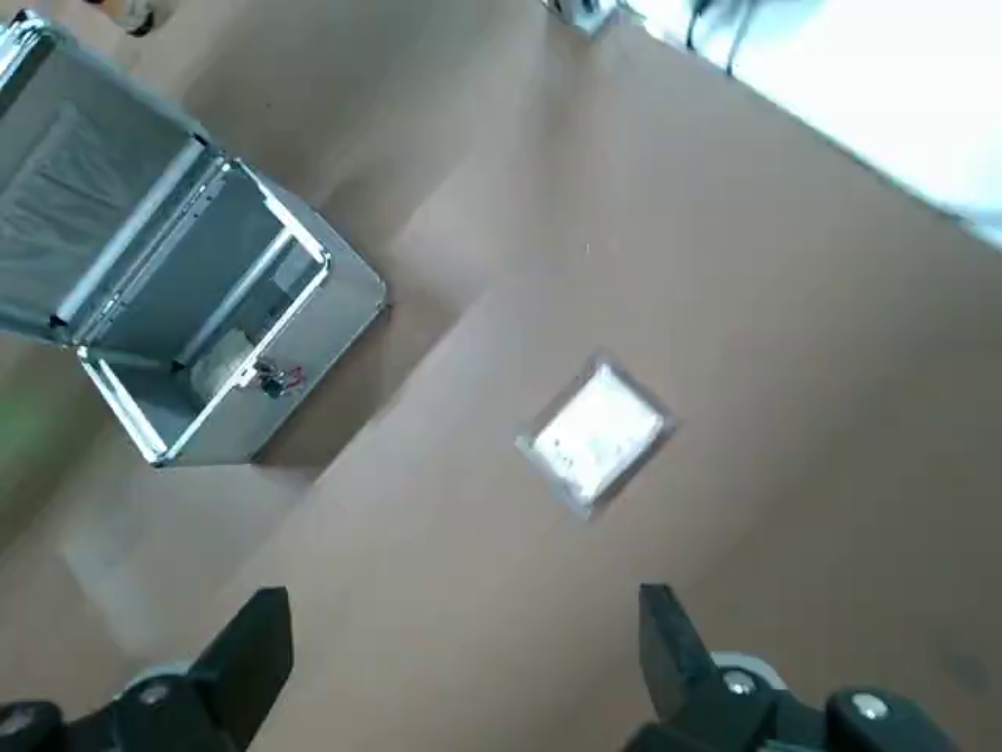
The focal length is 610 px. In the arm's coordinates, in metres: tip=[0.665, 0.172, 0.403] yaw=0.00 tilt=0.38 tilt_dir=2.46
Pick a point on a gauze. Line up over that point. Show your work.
Gauze: pixel (595, 431)
Spot straight below the gripper: (628, 492)
Offset right in the image: about -0.027 m
Offset up in the image: about 0.052 m
Image right, in the arm's axes = (cos(yaw), sin(yaw)) = (cos(0.00), sin(0.00)) = (1.000, 0.000)
Image up, in the arm's axes = (-sin(yaw), cos(yaw)) = (0.000, 1.000)
Move = offset right * image right + offset up * image up = -0.027 * (1.000, 0.000) + 0.052 * (0.000, 1.000) = (-0.027, 0.052) m
Goal = tip + move = (0.665, 0.172) + (-0.027, 0.052) = (0.638, 0.224) m
Length of the move = sqrt((-0.027)^2 + 0.052^2) = 0.059 m
Lined up before moving (within 0.02 m)? 0.059 >= 0.02, so no
